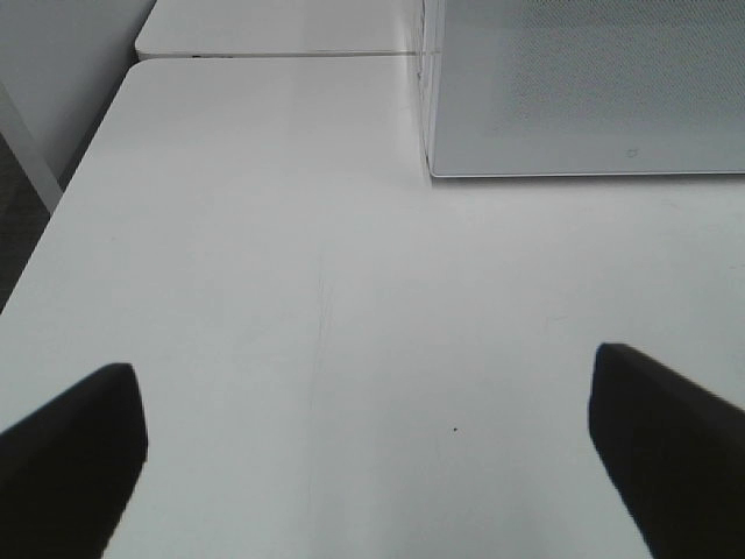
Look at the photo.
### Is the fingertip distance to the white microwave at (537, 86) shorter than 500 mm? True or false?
true

